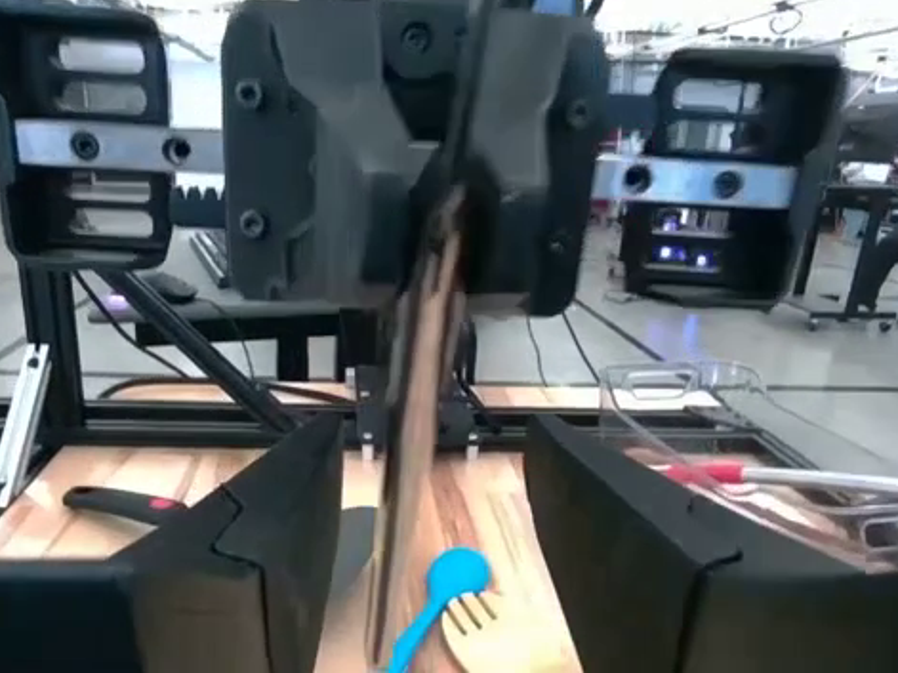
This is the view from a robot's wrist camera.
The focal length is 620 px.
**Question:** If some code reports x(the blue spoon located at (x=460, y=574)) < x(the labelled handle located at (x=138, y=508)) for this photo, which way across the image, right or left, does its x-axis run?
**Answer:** left

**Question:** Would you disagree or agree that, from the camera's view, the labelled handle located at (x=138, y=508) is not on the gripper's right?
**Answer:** agree

